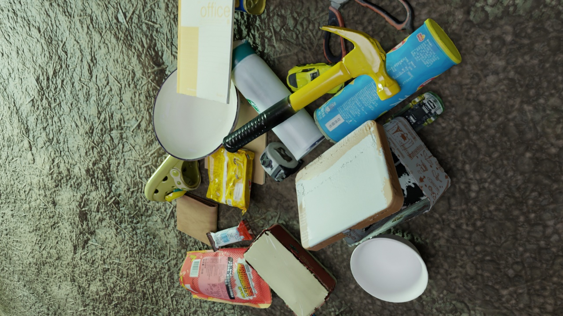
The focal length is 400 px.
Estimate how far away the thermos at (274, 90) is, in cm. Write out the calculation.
Opposite edges: (233, 42), (319, 143)
Actual size across the line of sight: about 22.3 cm
Apparent size = sqrt((319 - 233)^2 + (143 - 42)^2) = 133 px
Distance from the camera = focal length * actual size / apparent size = 400 * 22.3 / 133 = 67.1 cm
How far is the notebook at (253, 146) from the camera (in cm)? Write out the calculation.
Opposite edges: (238, 92), (263, 184)
Actual size across the line of sight: about 18.4 cm
Apparent size = sqrt((263 - 238)^2 + (184 - 92)^2) = 95 px
Distance from the camera = focal length * actual size / apparent size = 400 * 18.4 / 95 = 77.5 cm
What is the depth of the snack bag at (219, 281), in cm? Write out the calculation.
Opposite edges: (179, 275), (270, 289)
Actual size across the line of sight: about 19.7 cm
Apparent size = sqrt((270 - 179)^2 + (289 - 275)^2) = 92 px
Distance from the camera = focal length * actual size / apparent size = 400 * 19.7 / 92 = 85.7 cm
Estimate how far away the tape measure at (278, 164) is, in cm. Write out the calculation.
Opposite edges: (267, 145), (296, 171)
Actual size across the line of sight: about 6.9 cm
Apparent size = sqrt((296 - 267)^2 + (171 - 145)^2) = 39 px
Distance from the camera = focal length * actual size / apparent size = 400 * 6.9 / 39 = 70.8 cm
